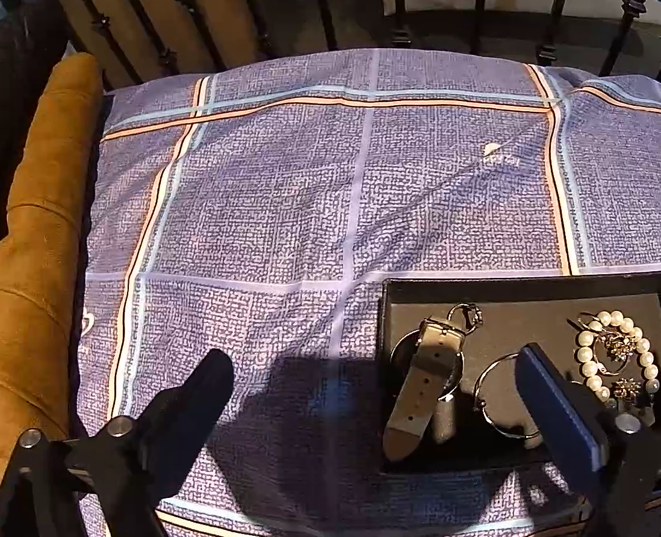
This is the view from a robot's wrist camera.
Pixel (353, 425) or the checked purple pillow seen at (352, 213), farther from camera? The checked purple pillow seen at (352, 213).
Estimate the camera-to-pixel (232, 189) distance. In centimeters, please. Around 26.5 cm.
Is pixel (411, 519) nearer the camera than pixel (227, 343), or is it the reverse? Pixel (411, 519).
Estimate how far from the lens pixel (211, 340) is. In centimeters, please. Around 22.3 cm.
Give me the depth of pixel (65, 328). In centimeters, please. Around 23.0 cm.
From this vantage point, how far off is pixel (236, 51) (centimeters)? Around 56.4 cm.
